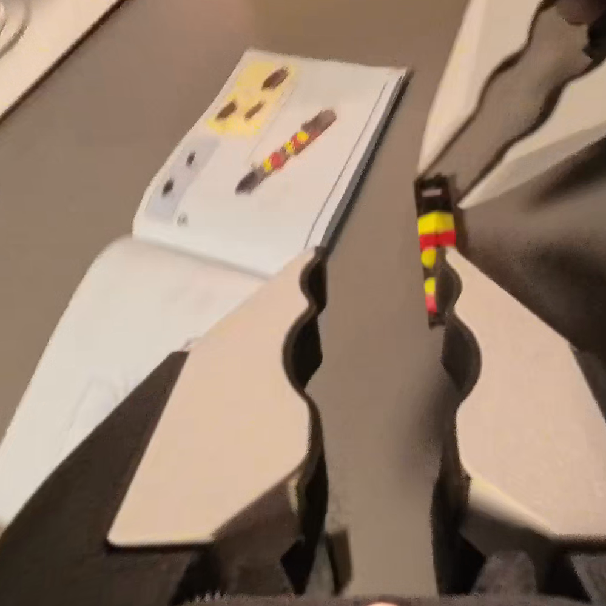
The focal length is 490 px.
1. Give me the range from the camera to the open instruction booklet at x=259, y=162. No need to be exact.
approx. 262 mm
2. What's the camera depth reading for the spot at pixel x=473, y=99? No need to be exact.
approx. 149 mm
3. I need to know: is the spot at pixel x=96, y=588 over 90 mm from the camera? Return a boolean.
false
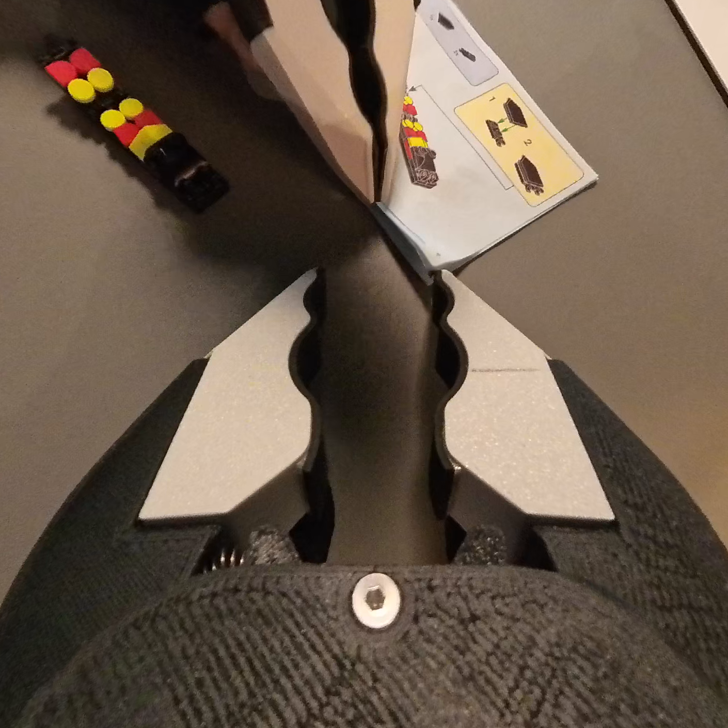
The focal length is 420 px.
4. Give me the range from the camera to the spot at pixel x=621, y=69. No need to be exact.
approx. 195 mm
5. What's the camera depth reading for the spot at pixel x=678, y=265? No need to be exact.
approx. 176 mm
6. I need to know: is the spot at pixel x=700, y=343 over 90 mm from the camera? Return a boolean.
true
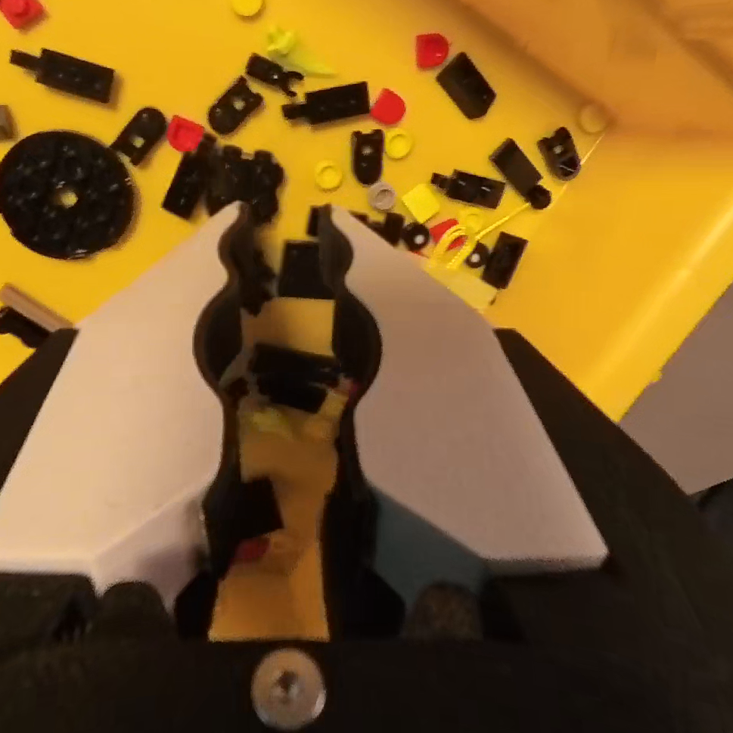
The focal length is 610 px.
7. Give me the range from the camera to the spot at pixel x=727, y=378. No need to be exact.
approx. 245 mm
8. What's the camera depth reading for the spot at pixel x=467, y=491? No need to be exact.
approx. 76 mm
9. I need to know: is the spot at pixel x=300, y=476 over 400 mm from the camera? Return a boolean.
false
